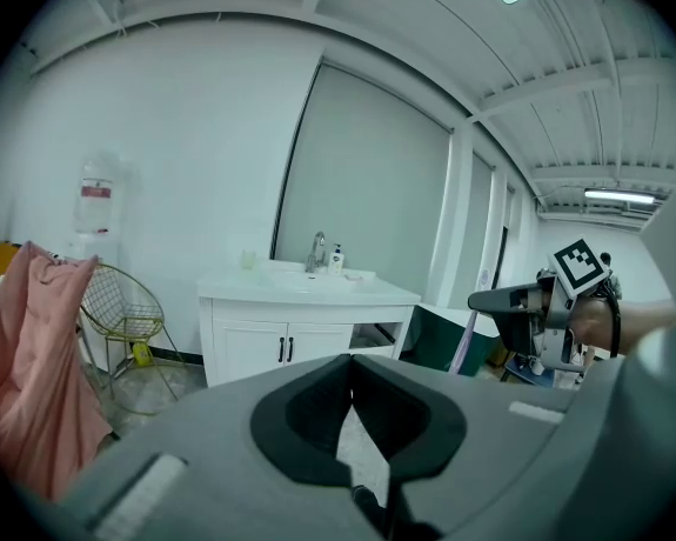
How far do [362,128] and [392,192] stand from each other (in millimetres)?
594

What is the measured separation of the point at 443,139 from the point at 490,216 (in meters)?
1.289

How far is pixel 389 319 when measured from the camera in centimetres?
85.0

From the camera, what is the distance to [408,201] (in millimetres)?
1487

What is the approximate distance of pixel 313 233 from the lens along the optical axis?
1263mm

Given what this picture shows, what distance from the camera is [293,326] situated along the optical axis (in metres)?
0.699

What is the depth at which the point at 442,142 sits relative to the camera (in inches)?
59.69

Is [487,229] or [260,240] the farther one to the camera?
[487,229]

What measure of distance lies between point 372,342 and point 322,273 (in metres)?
0.547

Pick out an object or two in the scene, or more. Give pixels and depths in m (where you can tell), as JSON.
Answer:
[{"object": "cup", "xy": [248, 259], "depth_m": 0.917}, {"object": "toothbrush", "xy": [459, 348]}]

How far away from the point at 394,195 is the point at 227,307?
1.454 meters

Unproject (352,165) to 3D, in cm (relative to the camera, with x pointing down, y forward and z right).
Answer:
(-82.2, 126.0, 10.1)

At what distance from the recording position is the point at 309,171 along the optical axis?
1.169m

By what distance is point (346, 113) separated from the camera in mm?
1155

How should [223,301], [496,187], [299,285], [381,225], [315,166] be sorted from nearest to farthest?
[223,301], [299,285], [315,166], [381,225], [496,187]

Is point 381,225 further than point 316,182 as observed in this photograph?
Yes

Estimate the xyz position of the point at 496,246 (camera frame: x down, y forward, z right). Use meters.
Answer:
(-0.334, 1.878, 2.148)

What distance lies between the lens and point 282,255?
4.000 ft
